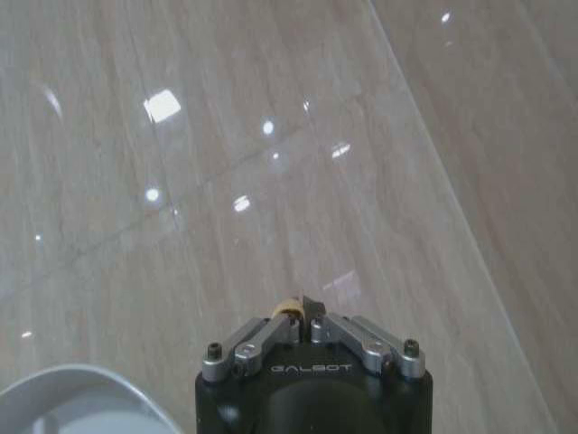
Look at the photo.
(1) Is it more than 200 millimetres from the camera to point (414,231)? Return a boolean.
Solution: true
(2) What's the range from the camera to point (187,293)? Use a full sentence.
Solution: Point (187,293) appears at a camera distance of 539 millimetres.
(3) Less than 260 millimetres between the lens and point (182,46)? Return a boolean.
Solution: false
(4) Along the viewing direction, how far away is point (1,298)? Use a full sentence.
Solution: Point (1,298) sits 568 millimetres from the camera.
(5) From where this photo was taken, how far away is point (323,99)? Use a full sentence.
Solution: The z-distance from the camera to point (323,99) is 571 millimetres.
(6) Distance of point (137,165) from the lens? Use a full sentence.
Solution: Along the camera's viewing axis, point (137,165) is 578 millimetres out.
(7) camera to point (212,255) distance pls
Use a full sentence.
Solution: By my estimate, point (212,255) is 546 millimetres from the camera.
